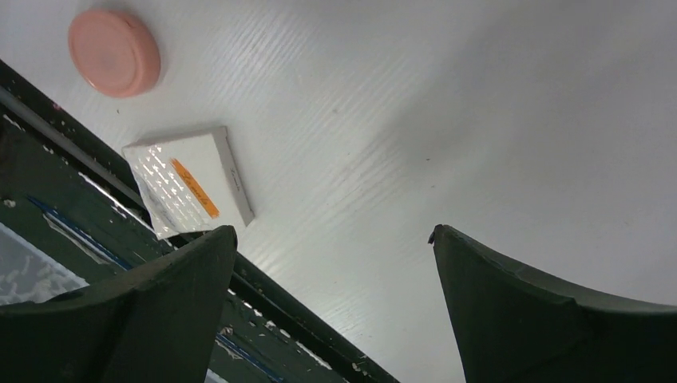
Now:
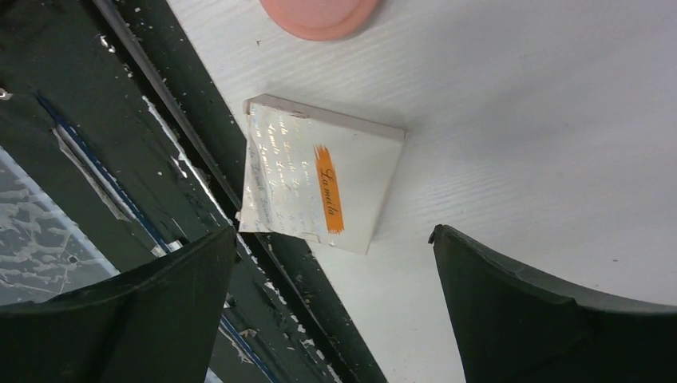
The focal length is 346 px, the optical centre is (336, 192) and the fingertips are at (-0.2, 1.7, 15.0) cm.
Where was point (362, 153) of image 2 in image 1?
[194, 152]
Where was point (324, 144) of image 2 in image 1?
[172, 156]
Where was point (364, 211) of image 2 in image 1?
[223, 192]
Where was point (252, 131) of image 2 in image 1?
[132, 166]
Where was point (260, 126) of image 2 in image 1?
[134, 161]
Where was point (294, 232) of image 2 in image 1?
[193, 227]
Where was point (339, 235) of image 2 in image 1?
[219, 218]
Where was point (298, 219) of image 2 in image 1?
[190, 216]
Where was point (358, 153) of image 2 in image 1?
[193, 153]
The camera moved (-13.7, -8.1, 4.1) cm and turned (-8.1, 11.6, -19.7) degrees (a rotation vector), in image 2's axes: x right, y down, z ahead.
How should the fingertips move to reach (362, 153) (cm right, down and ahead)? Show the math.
Same point in image 1: (194, 152)
Lens distortion: small
Corrected for the turn = (194, 152) rotated by (8.1, -11.6, 19.7) degrees = (132, 28)
Shift in x = 132 - 362 = -230 px
Pixels from centre = 132 - 336 = -204 px
Depth = (focal length * move right - pixels from centre * move ahead) / shift = (346 * (-13.7) - (-204) * 4.1) / (-230) = (-4740.2 - (-836.4)) / (-230) = -3903.8 / (-230) = 17.0 cm
Right of the camera = (x - centre x) * depth / focal length = (362 - 336) * 17.0 / 346 = 1.3 cm
Down from the camera = (y - centre y) * depth / focal length = (153 - 192) * 17.0 / 346 = -1.9 cm
Offset = (right, down, depth) - fingertips = (1.3, -1.9, 17.0) - (-0.2, 1.7, 15.0) = (1.5, -3.6, 2.0) cm
Is that point where the fingertips would close? no
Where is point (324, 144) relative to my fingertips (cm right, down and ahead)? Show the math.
Same point in image 1: (172, 156)
Lens distortion: small
Corrected for the turn = (172, 156) rotated by (8.1, -11.6, 19.7) degrees = (104, 22)
Shift in x = 104 - 324 = -220 px
Pixels from centre = 104 - 336 = -232 px
Depth = (focal length * move right - pixels from centre * move ahead) / shift = (346 * (-13.7) - (-232) * 4.1) / (-220) = (-4740.2 - (-951.2)) / (-220) = -3789 / (-220) = 17.2 cm
Right of the camera = (x - centre x) * depth / focal length = (324 - 336) * 17.2 / 346 = -0.6 cm
Down from the camera = (y - centre y) * depth / focal length = (144 - 192) * 17.2 / 346 = -2.4 cm
Offset = (right, down, depth) - fingertips = (-0.6, -2.4, 17.2) - (-0.2, 1.7, 15.0) = (-0.4, -4.1, 2.2) cm
Is that point where the fingertips would close? no
